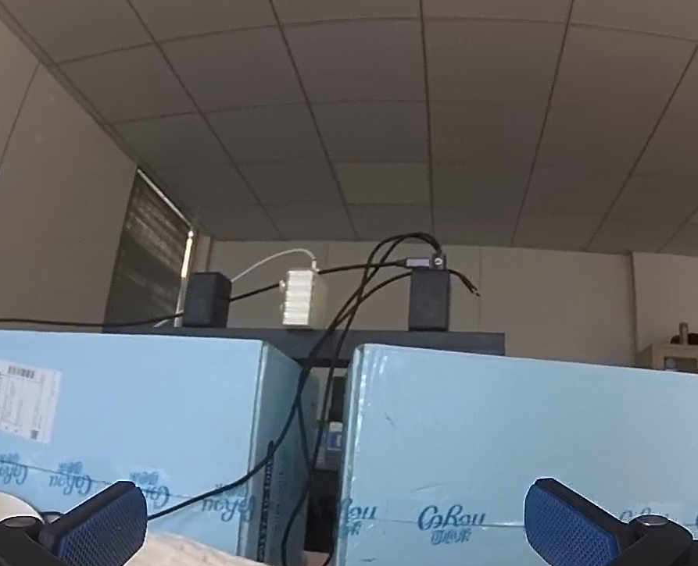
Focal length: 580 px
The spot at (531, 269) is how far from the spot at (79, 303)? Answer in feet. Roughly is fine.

Looks like 10 ft.

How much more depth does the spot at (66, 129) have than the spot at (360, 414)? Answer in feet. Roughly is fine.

About 8 ft.

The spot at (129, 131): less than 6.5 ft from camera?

no

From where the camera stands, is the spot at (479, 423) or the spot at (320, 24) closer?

That's the spot at (479, 423).

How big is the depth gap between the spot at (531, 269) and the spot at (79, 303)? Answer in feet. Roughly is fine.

Approximately 4 ft.

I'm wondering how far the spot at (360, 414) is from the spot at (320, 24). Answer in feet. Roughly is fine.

It's about 7 ft.

